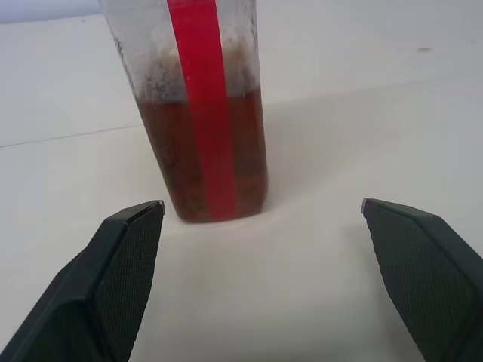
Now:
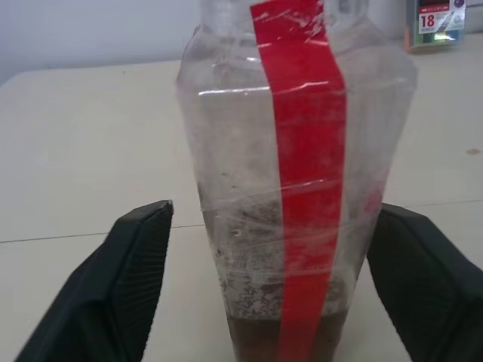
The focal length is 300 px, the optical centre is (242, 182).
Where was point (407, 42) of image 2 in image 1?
out of view
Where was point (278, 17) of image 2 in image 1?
out of view
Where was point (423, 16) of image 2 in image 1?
out of view
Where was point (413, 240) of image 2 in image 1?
out of view
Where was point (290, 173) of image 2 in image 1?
out of view
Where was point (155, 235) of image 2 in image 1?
on the gripper
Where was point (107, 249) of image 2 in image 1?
on the gripper
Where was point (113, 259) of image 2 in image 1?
on the gripper
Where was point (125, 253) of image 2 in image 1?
on the gripper
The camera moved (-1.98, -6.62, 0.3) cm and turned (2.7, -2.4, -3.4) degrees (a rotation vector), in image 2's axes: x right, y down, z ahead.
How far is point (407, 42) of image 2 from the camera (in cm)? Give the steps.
Match in image 1: out of view, so can't triangulate
Depth ≈ 45.0 cm
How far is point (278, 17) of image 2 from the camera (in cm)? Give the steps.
Match in image 1: out of view, so can't triangulate
Depth ≈ 6.1 cm
